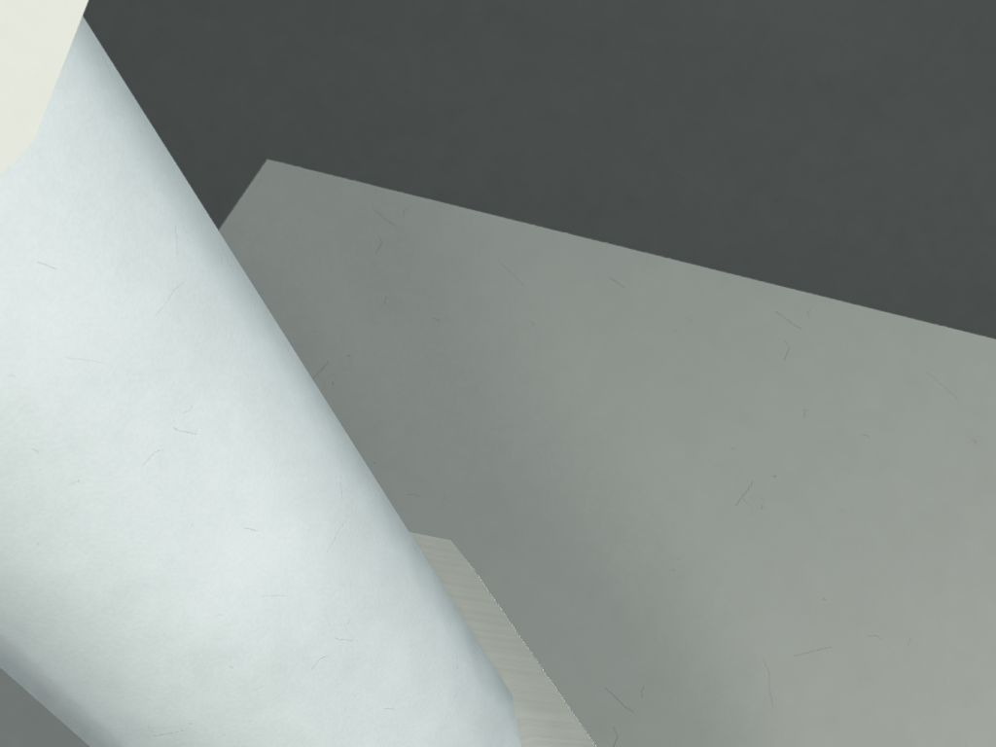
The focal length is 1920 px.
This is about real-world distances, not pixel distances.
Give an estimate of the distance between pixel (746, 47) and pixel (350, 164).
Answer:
389 millimeters
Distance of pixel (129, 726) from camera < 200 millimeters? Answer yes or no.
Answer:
No
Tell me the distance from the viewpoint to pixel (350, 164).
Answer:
1771 millimeters
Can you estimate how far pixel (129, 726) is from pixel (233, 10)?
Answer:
1628 millimeters
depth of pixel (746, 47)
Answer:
1805 millimeters
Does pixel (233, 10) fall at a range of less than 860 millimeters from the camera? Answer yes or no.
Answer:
No
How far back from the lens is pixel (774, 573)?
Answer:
726 millimeters
